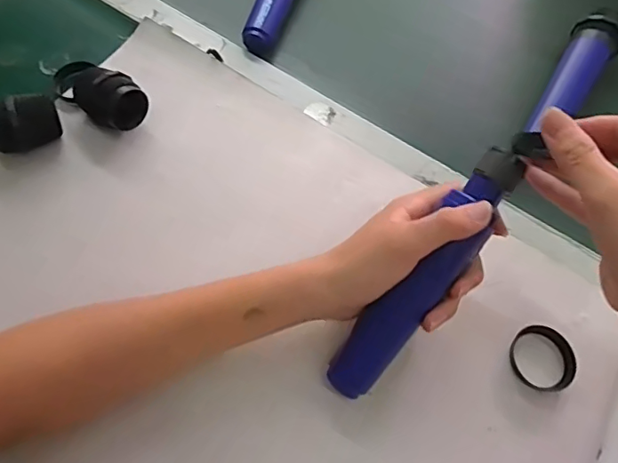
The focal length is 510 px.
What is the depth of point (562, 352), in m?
0.36
